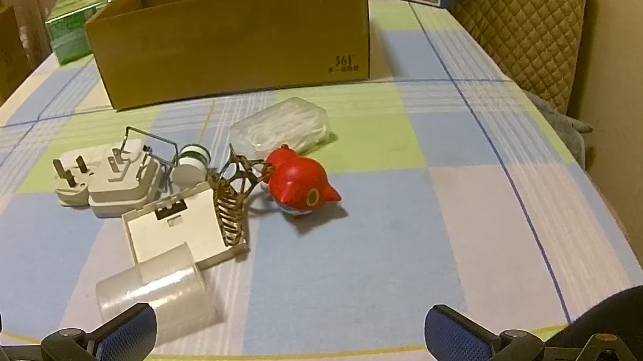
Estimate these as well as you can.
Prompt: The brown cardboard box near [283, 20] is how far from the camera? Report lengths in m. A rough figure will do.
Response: 0.43

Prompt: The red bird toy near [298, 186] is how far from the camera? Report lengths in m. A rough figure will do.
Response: 0.31

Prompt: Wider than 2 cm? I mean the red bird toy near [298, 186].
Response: Yes.

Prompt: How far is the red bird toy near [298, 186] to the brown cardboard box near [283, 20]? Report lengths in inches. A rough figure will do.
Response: 9

